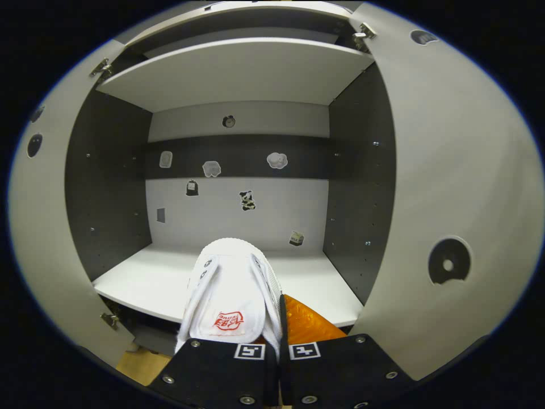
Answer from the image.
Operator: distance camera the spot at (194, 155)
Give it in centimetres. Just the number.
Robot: 41.8
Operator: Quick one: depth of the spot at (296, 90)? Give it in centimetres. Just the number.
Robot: 34.3
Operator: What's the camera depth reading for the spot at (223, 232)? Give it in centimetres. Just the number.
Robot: 45.3
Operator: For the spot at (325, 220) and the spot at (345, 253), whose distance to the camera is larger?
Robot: spot at (325, 220)
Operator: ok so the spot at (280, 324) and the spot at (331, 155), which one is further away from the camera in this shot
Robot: spot at (331, 155)
